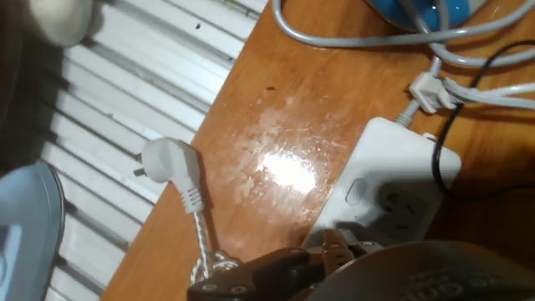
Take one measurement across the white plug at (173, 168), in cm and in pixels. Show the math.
Actual span ≈ 5.4 cm
Opposite edges: (143, 146), (199, 187)
Apparent span = √((199 − 143)² + (187 − 146)²) = 69 px
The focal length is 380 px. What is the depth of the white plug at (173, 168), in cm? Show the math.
Depth = focal length × actual span / apparent span = 380 × 5.4 / 69 = 29.7 cm
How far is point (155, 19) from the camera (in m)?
0.34
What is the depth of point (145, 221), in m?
0.32
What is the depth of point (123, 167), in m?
0.33
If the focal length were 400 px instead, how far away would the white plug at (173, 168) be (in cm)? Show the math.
Depth = focal length × actual span / apparent span = 400 × 5.4 / 69 = 31.3 cm
